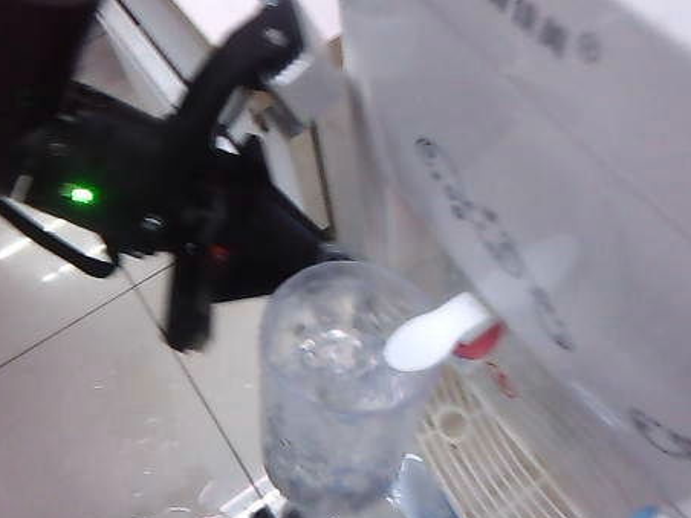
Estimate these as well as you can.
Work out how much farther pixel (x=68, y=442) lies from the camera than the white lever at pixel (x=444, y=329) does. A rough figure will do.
82 centimetres
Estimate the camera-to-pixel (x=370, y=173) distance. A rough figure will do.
31 centimetres
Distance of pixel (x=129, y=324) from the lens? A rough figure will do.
118 centimetres
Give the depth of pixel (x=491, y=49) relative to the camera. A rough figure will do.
18 centimetres
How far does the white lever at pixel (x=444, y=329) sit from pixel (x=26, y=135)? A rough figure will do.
17 centimetres
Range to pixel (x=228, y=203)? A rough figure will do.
29 centimetres
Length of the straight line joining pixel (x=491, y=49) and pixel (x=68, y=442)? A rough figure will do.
108 centimetres
